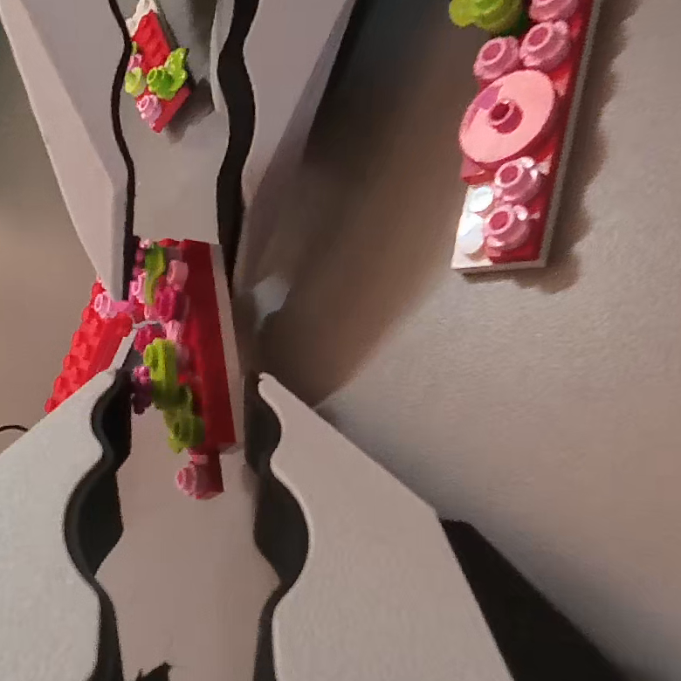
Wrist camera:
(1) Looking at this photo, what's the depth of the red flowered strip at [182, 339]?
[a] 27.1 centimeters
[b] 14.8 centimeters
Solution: b
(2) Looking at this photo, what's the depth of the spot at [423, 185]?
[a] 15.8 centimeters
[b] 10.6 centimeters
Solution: a
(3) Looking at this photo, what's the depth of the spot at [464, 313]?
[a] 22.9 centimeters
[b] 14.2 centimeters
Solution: b
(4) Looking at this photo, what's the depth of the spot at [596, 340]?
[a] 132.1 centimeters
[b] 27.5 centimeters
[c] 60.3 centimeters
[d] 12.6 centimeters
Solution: d
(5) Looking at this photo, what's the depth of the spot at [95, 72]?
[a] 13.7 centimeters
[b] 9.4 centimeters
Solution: a
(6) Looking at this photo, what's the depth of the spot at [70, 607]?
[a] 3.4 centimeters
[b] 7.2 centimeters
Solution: b
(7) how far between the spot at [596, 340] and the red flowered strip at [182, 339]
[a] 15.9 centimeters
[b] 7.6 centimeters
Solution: b
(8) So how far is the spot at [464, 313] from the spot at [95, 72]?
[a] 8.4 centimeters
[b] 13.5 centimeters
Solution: a
